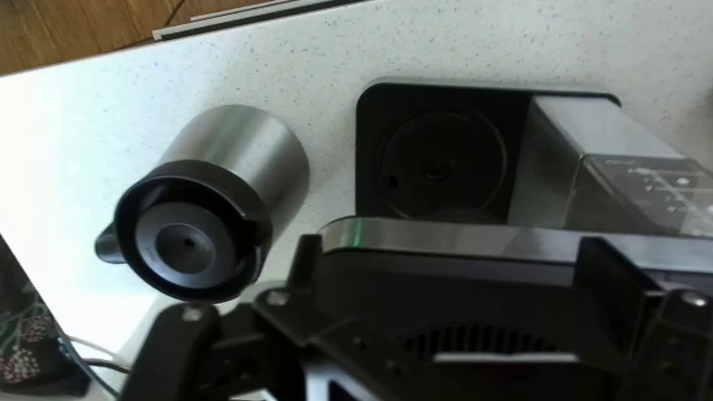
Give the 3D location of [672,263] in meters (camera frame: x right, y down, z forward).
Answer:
(0.125, 0.025, 0.185)

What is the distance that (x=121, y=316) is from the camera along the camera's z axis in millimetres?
695

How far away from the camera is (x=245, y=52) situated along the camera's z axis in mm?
496

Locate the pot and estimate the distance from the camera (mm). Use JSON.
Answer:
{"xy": [247, 145], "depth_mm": 448}

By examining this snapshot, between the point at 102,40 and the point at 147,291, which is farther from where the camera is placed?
the point at 102,40

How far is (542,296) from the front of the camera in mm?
189

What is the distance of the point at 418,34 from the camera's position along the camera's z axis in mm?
471

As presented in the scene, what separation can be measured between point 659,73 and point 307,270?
483mm

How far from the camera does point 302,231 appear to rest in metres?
0.59

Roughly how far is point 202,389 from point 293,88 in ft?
1.47

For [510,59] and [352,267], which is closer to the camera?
[352,267]

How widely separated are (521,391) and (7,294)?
129.3 centimetres

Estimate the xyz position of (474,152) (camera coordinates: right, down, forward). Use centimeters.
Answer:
(12.2, -5.0, 48.5)

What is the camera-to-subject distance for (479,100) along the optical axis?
1.508ft

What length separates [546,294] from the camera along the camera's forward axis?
18.9cm

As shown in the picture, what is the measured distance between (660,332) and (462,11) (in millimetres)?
421

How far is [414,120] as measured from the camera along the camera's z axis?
1.558 feet

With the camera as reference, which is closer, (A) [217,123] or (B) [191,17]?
(A) [217,123]
